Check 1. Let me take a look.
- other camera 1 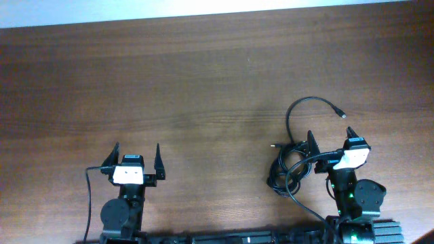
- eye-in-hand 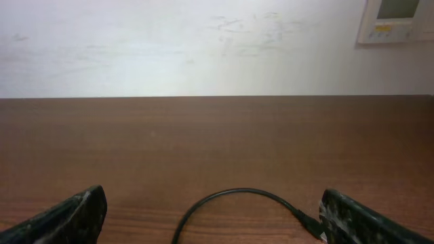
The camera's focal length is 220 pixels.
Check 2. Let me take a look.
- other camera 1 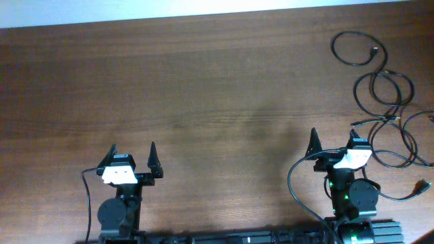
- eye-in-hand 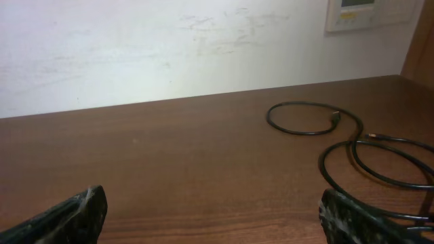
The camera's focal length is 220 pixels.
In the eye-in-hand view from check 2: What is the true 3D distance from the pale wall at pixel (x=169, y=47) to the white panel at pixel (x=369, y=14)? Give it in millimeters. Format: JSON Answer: {"estimate_mm": 507}
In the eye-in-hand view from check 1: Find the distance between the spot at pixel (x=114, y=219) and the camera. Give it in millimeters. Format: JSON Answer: {"estimate_mm": 288}
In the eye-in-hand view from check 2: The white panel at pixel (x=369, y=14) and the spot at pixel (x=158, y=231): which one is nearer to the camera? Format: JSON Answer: {"estimate": "spot at pixel (x=158, y=231)"}
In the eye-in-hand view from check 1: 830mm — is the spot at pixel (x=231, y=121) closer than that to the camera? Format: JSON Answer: {"estimate": true}
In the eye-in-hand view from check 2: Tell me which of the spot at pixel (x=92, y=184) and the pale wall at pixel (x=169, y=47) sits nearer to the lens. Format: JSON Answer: {"estimate": "spot at pixel (x=92, y=184)"}
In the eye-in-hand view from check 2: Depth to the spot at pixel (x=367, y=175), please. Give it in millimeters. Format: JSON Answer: {"estimate_mm": 319}
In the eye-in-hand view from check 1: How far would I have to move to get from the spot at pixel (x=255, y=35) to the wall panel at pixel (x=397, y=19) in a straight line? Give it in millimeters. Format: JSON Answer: {"estimate_mm": 325}
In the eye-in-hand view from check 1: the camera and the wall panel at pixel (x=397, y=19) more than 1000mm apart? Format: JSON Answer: {"estimate": false}
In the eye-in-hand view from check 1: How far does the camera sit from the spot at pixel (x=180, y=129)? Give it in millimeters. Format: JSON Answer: {"estimate_mm": 480}
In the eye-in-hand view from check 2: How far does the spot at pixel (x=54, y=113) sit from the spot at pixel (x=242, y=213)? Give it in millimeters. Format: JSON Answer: {"estimate_mm": 614}
